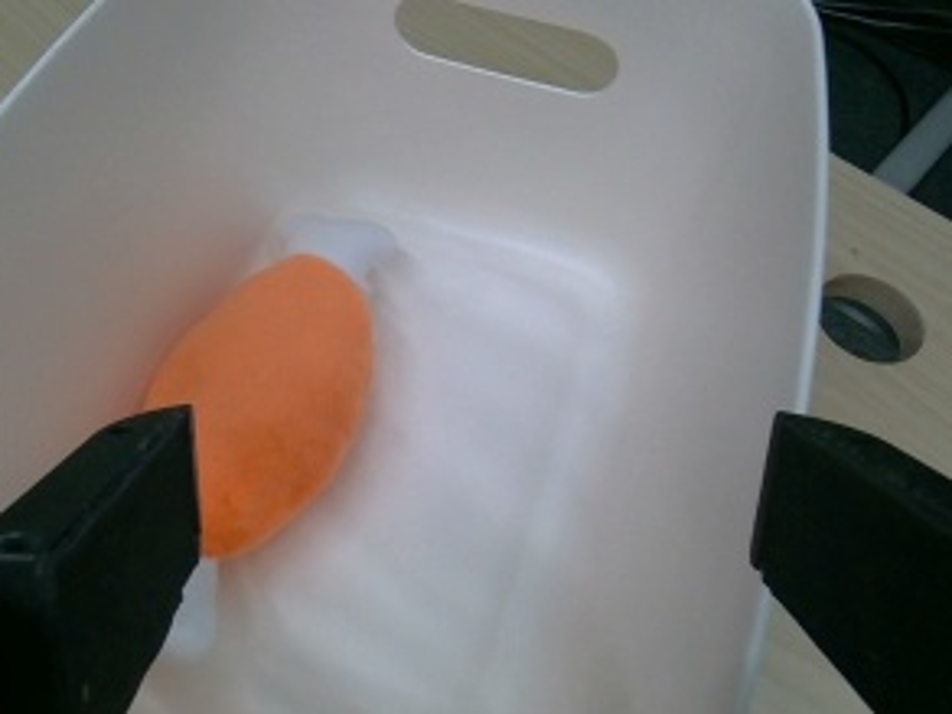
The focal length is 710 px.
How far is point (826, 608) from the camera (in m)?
0.085
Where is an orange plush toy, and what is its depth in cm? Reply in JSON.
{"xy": [272, 363], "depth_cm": 24.8}
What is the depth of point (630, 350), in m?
0.301
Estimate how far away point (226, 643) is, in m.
0.252
